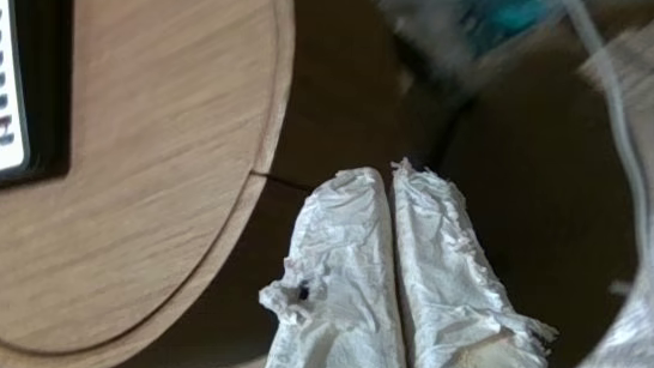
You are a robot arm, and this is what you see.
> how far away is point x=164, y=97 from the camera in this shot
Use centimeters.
The depth of point x=164, y=97 is 49.7 cm.
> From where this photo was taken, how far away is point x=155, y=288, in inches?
In this image, the depth of point x=155, y=288 is roughly 18.6 in.
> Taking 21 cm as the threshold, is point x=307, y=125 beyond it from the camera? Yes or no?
Yes
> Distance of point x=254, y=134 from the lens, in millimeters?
Seen from the camera, point x=254, y=134 lies at a depth of 455 mm.
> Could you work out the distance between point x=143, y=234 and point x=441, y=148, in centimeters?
Straight-line distance, point x=143, y=234 to point x=441, y=148: 59.0 cm.
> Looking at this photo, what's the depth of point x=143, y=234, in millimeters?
Looking through the camera, point x=143, y=234 is about 486 mm away.
